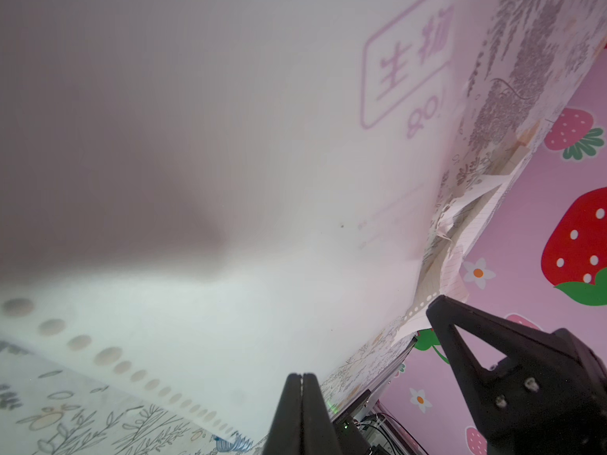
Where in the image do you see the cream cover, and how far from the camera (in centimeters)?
(225, 153), 7.5 centimeters

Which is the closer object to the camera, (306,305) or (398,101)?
(398,101)

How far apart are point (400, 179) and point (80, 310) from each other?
14.2 centimetres

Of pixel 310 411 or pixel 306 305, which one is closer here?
pixel 310 411

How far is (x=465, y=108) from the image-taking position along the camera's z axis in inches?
6.24

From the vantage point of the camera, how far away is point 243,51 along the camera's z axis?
63 mm

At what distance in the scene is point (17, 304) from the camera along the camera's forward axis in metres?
0.063

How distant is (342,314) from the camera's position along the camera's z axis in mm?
209

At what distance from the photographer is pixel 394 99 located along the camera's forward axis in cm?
10.5

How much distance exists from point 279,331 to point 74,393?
0.089 metres

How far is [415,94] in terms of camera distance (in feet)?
0.371

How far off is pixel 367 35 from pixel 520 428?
21.3cm

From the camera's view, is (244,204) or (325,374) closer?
(244,204)

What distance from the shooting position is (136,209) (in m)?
0.069

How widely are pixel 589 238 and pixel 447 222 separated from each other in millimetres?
357

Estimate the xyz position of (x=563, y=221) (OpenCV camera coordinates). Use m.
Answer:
(0.449, -0.009, 0.446)

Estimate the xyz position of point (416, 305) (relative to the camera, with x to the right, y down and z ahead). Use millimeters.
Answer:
(143, 93, 328)

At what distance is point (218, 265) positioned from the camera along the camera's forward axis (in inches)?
3.81
